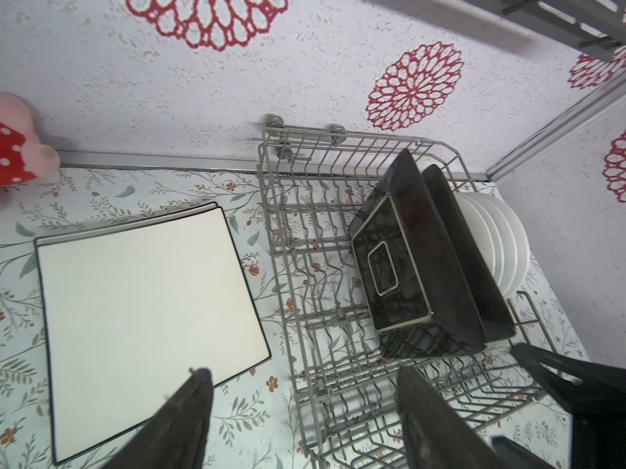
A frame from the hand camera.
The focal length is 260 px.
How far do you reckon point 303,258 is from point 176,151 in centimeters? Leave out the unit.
28.3
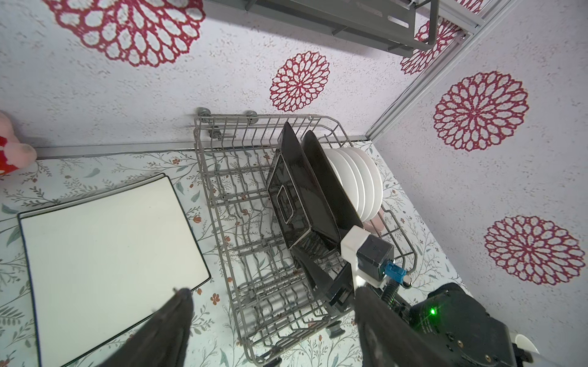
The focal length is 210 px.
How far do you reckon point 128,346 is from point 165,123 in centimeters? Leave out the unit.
51.6
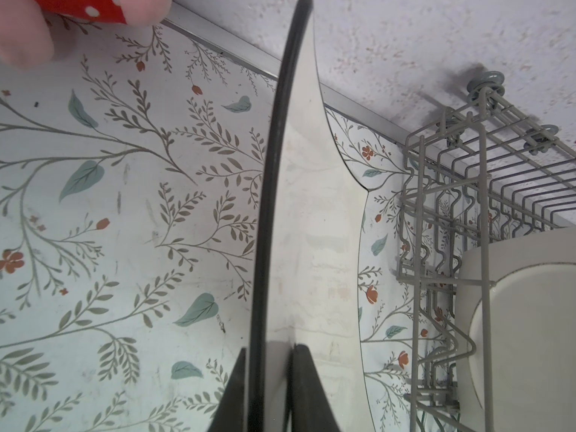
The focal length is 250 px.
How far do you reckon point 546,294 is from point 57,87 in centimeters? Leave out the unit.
40.3
